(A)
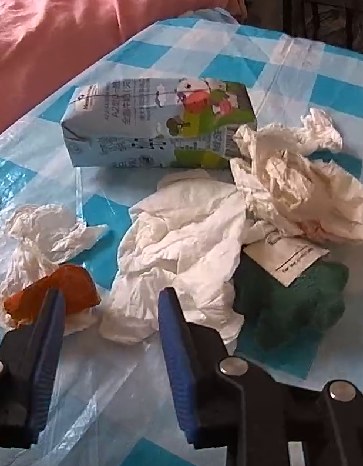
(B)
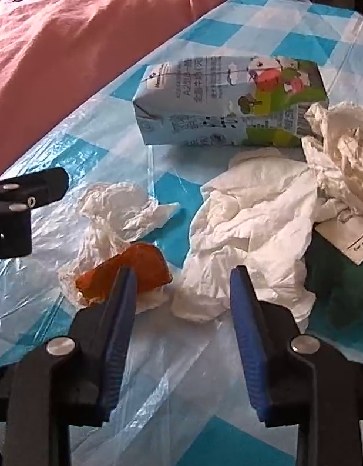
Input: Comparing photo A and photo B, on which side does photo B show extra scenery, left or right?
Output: Left.
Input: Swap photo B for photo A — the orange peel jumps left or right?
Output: Left.
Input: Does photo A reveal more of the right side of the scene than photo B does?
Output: Yes.
